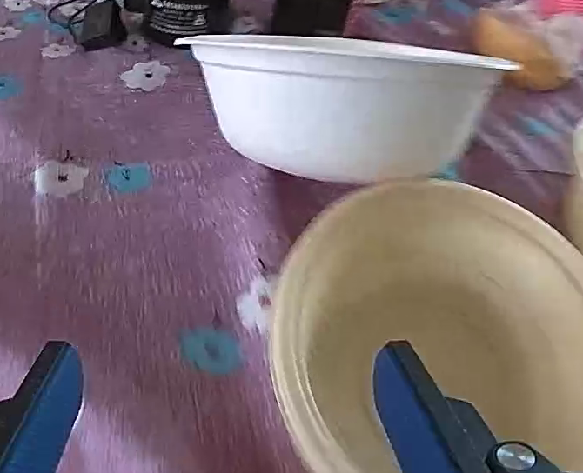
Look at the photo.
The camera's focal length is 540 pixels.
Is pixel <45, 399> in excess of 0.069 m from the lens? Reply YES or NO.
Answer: YES
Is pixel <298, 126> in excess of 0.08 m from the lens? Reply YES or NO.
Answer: YES
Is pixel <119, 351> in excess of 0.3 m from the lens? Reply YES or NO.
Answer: NO
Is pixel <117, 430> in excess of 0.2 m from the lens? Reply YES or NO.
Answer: NO
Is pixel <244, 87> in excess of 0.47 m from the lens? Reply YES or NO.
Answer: NO
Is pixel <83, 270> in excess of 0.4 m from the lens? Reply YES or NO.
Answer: NO
